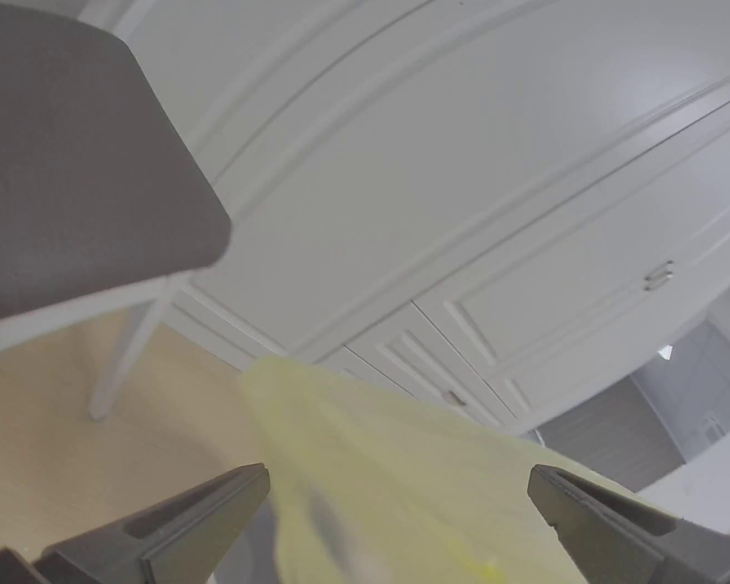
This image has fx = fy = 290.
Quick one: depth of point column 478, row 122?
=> around 0.385 meters
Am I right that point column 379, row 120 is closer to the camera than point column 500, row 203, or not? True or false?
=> true
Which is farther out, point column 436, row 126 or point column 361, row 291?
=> point column 361, row 291
